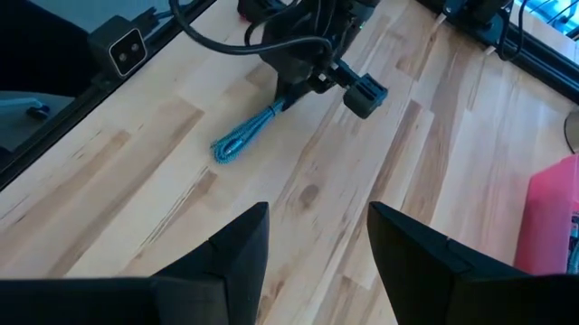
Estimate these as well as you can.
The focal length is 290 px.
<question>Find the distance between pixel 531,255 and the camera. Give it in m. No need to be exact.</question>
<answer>~0.36 metres</answer>
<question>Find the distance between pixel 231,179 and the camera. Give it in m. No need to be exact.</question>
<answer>~0.33 metres</answer>
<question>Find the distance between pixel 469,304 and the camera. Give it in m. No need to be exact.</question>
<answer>~0.05 metres</answer>
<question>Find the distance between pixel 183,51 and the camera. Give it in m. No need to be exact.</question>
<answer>~0.37 metres</answer>
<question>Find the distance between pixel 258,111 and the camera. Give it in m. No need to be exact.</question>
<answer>~0.37 metres</answer>
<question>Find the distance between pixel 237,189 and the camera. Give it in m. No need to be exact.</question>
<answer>~0.32 metres</answer>
